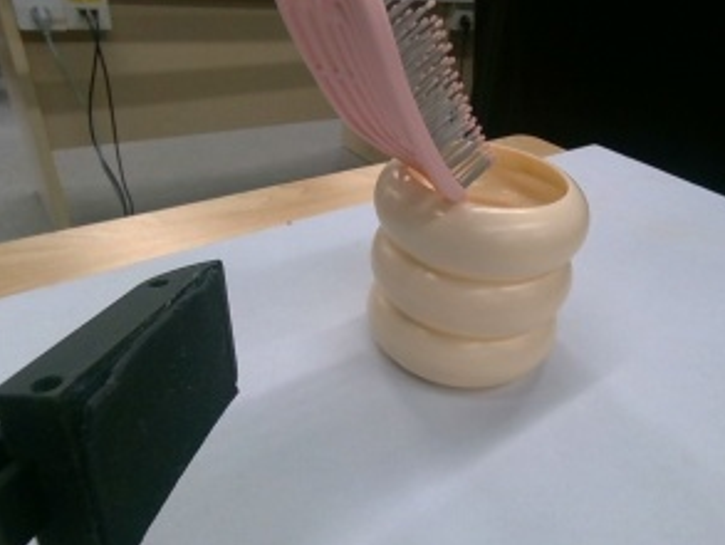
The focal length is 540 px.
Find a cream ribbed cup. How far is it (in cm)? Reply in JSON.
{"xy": [471, 258], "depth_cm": 22.2}
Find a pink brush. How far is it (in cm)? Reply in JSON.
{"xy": [369, 35], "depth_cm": 15.8}
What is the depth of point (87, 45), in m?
1.214
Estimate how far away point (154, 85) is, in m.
1.340
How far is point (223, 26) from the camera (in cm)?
138.1
